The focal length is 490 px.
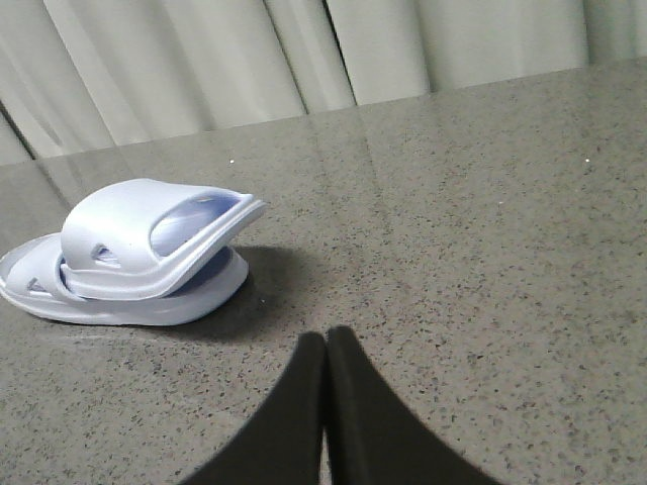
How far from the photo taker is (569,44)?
516 millimetres

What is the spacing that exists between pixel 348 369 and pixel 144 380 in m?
0.260

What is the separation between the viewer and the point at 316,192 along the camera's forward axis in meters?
0.463

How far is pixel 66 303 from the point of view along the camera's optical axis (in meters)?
0.376

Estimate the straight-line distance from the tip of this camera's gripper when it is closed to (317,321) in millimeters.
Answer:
194

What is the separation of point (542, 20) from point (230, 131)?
1.366ft

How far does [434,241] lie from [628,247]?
113mm

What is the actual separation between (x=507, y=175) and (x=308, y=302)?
186 mm

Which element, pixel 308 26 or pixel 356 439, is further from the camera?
pixel 308 26

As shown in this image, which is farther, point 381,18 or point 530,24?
point 381,18

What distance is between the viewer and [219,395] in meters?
0.282

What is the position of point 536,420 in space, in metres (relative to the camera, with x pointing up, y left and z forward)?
(-0.081, -0.089, 0.214)

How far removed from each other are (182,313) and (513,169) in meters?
0.271

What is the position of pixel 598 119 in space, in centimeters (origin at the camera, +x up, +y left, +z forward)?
(9.4, -22.6, 41.6)

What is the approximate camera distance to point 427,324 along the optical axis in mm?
279

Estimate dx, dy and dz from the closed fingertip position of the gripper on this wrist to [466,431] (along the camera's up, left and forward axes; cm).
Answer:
(-5.6, -6.0, 10.1)

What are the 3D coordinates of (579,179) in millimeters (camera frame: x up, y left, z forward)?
(37, -178, 352)

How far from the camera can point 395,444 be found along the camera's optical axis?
2.73 inches

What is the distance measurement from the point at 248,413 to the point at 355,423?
0.207 meters

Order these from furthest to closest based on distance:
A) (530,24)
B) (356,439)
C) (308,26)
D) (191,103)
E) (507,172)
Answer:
(191,103) > (308,26) > (530,24) > (507,172) > (356,439)

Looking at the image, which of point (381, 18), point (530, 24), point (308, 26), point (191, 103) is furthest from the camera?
point (191, 103)

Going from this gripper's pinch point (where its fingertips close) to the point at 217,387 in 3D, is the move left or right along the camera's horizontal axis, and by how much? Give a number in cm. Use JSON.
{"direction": "left", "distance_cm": 6.4}

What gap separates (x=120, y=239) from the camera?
294mm

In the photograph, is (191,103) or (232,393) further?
(191,103)

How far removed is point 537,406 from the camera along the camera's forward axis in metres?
0.219

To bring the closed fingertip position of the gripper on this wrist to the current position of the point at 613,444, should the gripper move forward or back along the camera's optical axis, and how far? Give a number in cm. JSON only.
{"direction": "forward", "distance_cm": 7.9}

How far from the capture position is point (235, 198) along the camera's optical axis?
1.040 feet
